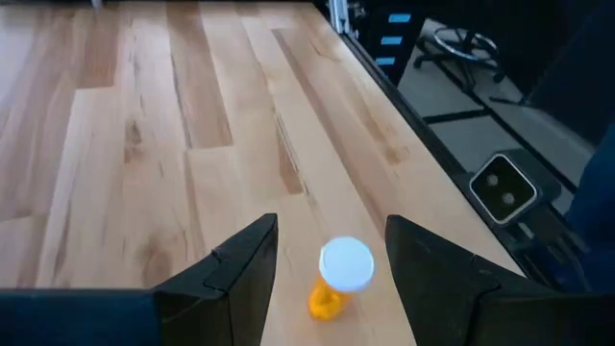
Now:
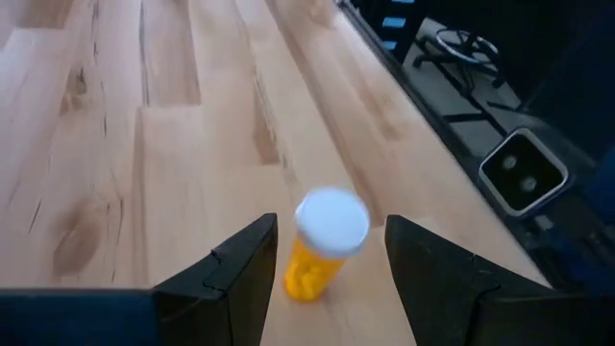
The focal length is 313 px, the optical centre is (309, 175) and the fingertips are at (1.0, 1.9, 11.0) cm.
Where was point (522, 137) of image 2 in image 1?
[502, 159]
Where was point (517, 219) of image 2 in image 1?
[502, 227]
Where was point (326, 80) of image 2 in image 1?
[334, 112]
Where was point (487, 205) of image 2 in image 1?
[478, 215]
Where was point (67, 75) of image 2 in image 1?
[124, 128]
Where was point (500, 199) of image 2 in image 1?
[486, 211]
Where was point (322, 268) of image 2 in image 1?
[340, 296]
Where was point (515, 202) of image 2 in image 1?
[498, 213]
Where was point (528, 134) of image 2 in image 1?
[505, 158]
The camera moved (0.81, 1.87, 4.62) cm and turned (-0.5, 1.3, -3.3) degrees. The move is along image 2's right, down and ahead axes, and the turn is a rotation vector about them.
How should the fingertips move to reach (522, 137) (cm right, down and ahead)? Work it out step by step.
Match in image 1: (502, 159)
Lens distortion: small
With the camera's turn undone = (502, 159) rotated by (0.5, -1.3, 3.3) degrees = (493, 167)
Shift in y = 167 - 137 = 30 px
Pixels from centre = 167 - 175 = -8 px
Depth = (focal length × move down - pixels from centre × move ahead) / shift = (313 × 1.87 - (-8) × 4.62) / 30 = (585.31 - (-36.96)) / 30 = 622.27 / 30 = 20.7 cm
Right of the camera ≈ 14.3 cm
Down from the camera ≈ -2.5 cm
From the fingertips = (right, down, depth) - fingertips = (14.3, -2.5, 20.7) - (1.0, 1.9, 11.0) = (13.3, -4.4, 9.7) cm
If I closed now, would that point be between the fingertips? no
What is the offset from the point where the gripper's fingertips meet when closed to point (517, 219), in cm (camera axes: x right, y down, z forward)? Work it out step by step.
Match in image 1: (502, 227)
Lens distortion: small
With the camera's turn undone = (502, 227) rotated by (0.5, -1.3, 3.3) degrees = (489, 234)
Shift in x = 489 - 517 = -28 px
Pixels from centre = 489 - 309 = 180 px
Depth = (focal length × move right - pixels from centre × move ahead) / shift = (313 × 0.81 - 180 × 4.62) / (-28) = (253.53 - 831.6) / (-28) = -578.07 / (-28) = 20.6 cm
Right of the camera ≈ 13.9 cm
Down from the camera ≈ 2.9 cm
From the fingertips = (right, down, depth) - fingertips = (13.9, 2.9, 20.6) - (1.0, 1.9, 11.0) = (12.9, 1.0, 9.6) cm
If I closed now, would that point be between the fingertips? no
